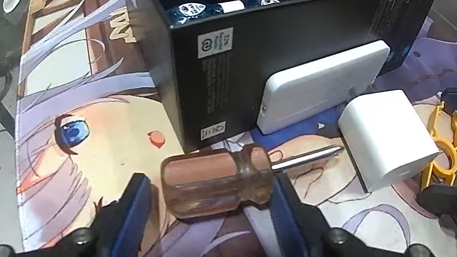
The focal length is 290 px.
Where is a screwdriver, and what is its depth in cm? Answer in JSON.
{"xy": [217, 183], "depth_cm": 10.8}
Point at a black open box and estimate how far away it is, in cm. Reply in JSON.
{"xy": [288, 22], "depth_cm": 10.3}
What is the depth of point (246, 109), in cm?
13.4
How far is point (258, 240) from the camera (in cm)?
11.4
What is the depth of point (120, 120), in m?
0.154
